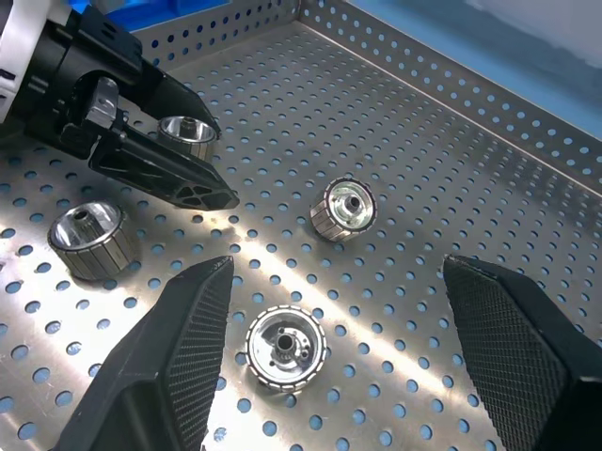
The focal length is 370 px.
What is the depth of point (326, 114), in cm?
33.7
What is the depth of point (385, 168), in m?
0.311
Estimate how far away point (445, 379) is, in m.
0.215
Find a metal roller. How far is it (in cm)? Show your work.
Pixel: (90, 235)
Edges: (73, 208), (116, 272)
Apparent size = sqrt((116 - 73)**2 + (272 - 208)**2) = 77 px
Physical size ~ 3.8 cm
Distance = focal length * physical size / apparent size = 370 * 3.8 / 77 = 18.3 cm
